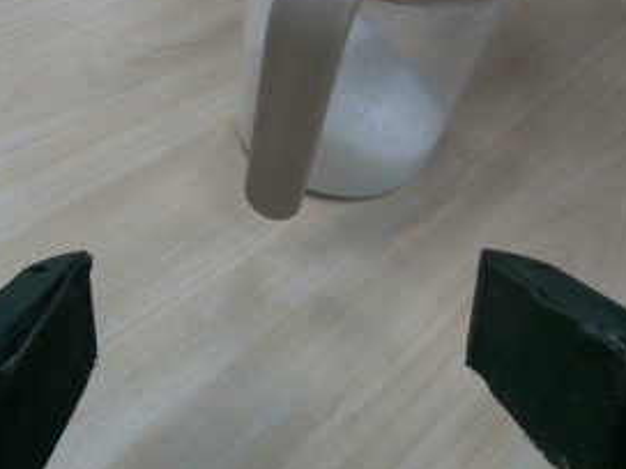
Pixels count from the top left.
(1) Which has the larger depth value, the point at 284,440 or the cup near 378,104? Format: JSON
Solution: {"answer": "cup near 378,104"}
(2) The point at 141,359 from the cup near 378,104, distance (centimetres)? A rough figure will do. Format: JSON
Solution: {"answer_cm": 10}
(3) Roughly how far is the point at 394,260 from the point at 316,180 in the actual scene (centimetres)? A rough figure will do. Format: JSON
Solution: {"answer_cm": 4}
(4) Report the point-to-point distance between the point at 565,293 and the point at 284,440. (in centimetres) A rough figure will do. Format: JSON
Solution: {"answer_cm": 8}
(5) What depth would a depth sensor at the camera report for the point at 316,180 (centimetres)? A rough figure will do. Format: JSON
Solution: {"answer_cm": 18}
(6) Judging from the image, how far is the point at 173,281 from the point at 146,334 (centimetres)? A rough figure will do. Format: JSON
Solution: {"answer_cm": 2}
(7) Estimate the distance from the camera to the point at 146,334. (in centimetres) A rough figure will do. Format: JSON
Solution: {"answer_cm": 14}
